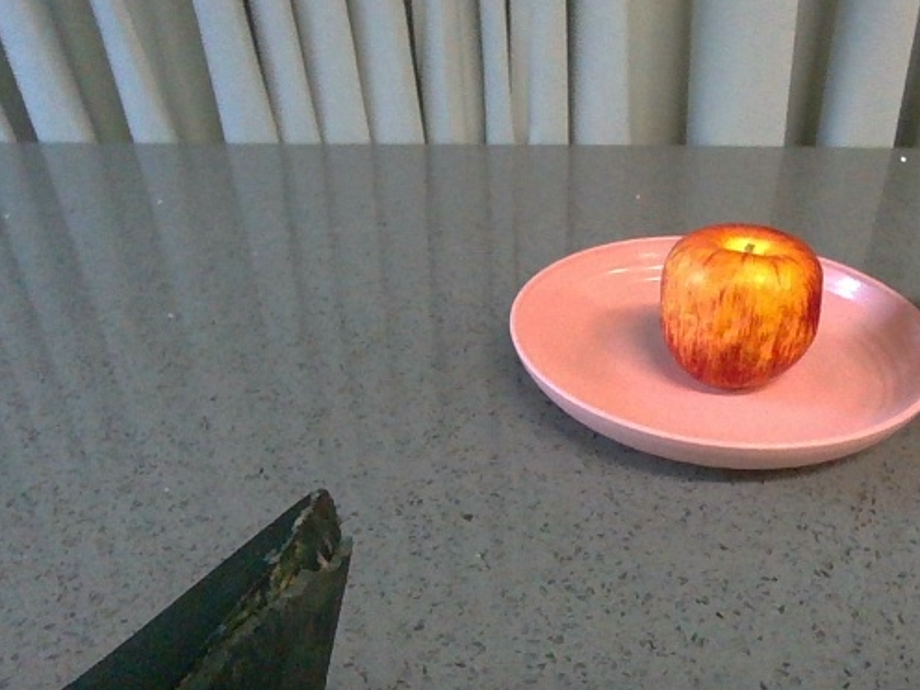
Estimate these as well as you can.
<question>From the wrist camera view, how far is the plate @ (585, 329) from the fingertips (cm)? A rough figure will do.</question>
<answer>The fingertips are 27cm from the plate @ (585, 329).</answer>
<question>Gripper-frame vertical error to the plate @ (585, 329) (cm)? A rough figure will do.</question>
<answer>Move the gripper 11cm down.</answer>
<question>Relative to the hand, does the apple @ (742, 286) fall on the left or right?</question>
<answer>It's right for the apple @ (742, 286).</answer>
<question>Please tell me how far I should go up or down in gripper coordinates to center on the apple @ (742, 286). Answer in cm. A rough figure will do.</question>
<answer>Move 6cm down.</answer>
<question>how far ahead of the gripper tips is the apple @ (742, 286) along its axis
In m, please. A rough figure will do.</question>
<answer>It's 0.19m.</answer>
